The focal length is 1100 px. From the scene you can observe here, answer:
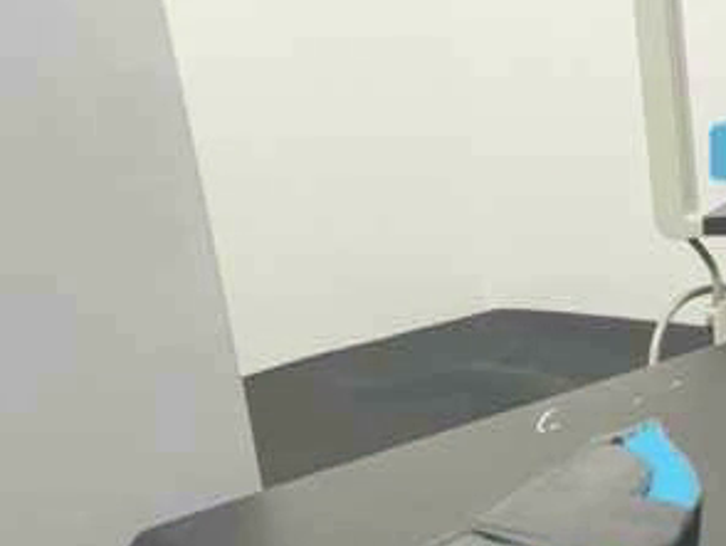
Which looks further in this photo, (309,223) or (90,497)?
(309,223)

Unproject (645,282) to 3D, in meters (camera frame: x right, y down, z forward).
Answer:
(0.307, 0.010, 1.175)

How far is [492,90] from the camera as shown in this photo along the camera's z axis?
130.4cm

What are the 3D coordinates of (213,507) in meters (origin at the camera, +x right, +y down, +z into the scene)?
(-0.054, 0.086, 0.412)

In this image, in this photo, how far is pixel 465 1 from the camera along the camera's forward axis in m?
1.313

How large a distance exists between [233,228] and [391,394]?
27.6cm

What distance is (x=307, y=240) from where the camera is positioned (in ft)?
4.062

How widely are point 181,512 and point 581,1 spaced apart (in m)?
0.890

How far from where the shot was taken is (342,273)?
1265 millimetres

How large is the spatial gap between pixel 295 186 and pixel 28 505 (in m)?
0.850

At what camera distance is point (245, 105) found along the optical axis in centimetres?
119.9

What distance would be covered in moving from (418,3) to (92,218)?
97.5cm

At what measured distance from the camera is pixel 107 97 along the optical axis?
1.382 feet

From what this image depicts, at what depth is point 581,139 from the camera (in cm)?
121.1

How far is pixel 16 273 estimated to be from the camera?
401 mm

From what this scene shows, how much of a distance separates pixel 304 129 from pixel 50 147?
0.839 metres

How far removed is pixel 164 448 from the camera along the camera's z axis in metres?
0.429

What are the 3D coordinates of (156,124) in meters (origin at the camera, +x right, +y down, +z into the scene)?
(-0.075, -0.055, 0.431)

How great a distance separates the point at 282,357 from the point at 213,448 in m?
0.780
